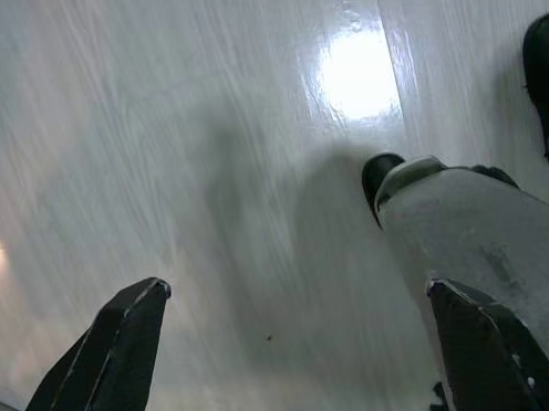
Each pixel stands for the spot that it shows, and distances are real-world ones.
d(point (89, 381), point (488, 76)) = 61.0 cm
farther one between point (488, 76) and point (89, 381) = Point (488, 76)
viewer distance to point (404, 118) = 57.7 cm
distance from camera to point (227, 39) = 55.8 cm
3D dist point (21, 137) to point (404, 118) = 49.4 cm
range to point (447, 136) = 58.2 cm
